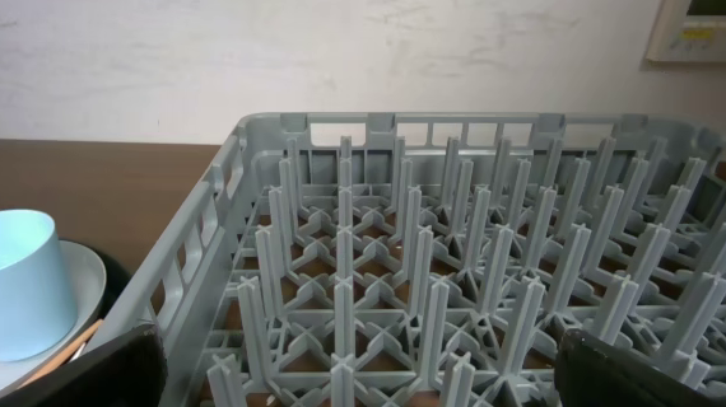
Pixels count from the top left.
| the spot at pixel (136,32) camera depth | 55.9 cm |
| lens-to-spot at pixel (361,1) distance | 52.8 cm |
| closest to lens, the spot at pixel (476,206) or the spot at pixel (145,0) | the spot at pixel (476,206) |
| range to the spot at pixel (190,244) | 27.9 cm |
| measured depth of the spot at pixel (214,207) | 31.6 cm |
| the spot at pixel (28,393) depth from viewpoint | 6.2 cm |
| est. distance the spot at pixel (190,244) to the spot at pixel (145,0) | 43.0 cm |
